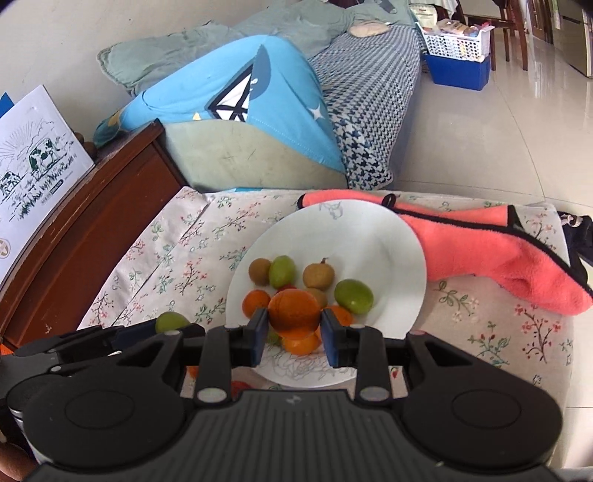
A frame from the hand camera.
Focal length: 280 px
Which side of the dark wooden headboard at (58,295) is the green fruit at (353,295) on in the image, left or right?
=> right
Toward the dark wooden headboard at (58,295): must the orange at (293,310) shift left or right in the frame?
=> left
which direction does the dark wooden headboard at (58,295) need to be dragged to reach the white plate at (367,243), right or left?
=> right
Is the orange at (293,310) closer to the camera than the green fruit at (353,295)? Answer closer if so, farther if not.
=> closer
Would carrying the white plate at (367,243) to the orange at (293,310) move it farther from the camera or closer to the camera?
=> closer
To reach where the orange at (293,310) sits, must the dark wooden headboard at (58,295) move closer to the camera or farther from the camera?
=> closer
